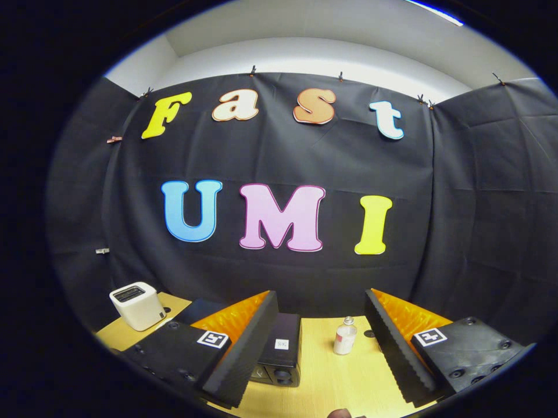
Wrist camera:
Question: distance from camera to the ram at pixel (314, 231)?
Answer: not in this picture

Question: At which pixel can you see a white label, and how far away, in m?
Answer: (344, 338), 0.376m

